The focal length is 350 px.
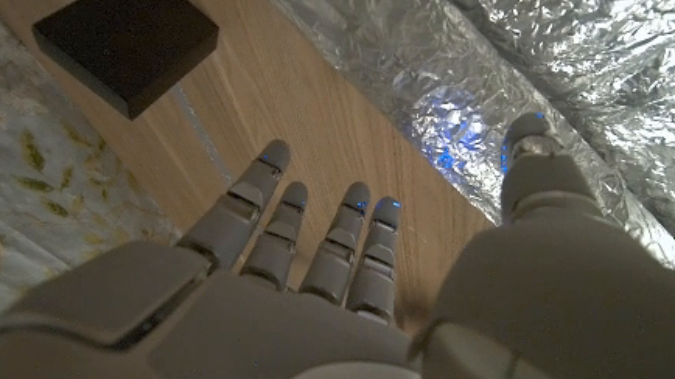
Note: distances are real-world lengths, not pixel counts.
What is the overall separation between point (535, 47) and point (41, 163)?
57.5cm

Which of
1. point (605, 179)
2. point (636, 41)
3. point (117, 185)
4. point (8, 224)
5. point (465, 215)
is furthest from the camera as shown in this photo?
point (117, 185)

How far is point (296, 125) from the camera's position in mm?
310

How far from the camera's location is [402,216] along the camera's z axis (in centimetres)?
32.7

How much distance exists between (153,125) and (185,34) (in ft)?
0.73

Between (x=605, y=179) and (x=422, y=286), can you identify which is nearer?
(x=605, y=179)

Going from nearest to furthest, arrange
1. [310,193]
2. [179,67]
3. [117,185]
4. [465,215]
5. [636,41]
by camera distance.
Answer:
1. [636,41]
2. [179,67]
3. [465,215]
4. [310,193]
5. [117,185]

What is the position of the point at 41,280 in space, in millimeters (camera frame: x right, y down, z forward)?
(-404, 116, 467)

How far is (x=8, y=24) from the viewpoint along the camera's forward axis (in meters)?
0.43

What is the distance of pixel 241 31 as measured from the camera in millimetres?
266

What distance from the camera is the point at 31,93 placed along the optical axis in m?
0.46

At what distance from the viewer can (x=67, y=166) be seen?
498mm

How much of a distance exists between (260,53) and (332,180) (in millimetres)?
124

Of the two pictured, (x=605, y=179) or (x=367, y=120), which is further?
(x=367, y=120)

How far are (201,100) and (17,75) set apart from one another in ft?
0.93

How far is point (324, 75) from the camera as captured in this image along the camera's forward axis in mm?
256

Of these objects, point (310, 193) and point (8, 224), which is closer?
point (310, 193)

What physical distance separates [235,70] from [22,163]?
358 mm

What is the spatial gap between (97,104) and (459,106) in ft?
1.62

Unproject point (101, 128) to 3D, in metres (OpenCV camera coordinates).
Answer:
(-0.351, -0.083, 0.525)

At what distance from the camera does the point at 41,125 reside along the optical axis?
0.47 m

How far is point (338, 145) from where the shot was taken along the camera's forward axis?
0.984 feet

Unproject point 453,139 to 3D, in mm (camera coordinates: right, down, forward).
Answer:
(57, -22, 171)
